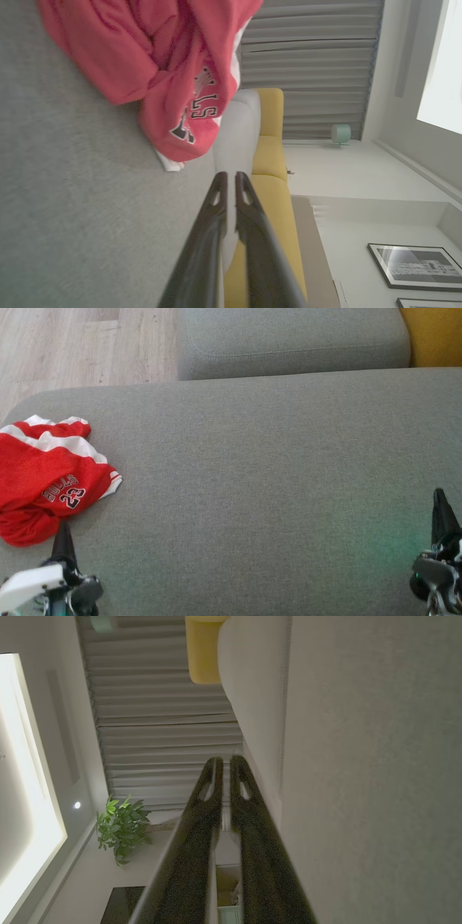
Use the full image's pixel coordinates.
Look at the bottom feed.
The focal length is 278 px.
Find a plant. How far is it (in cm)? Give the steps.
Location: (121, 825)
Edge pixels: (99, 847), (143, 809)
Span in the image = √((143 - 99)² + (847 - 809)²) = 58 px
True span ≈ 74.3 cm
Distance from the camera = focal length · true span / span in the image = 278 · 74.3 / 58 = 356.1 cm
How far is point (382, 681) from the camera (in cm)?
17.1
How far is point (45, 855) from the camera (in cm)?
293.7
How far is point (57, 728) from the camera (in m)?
3.514
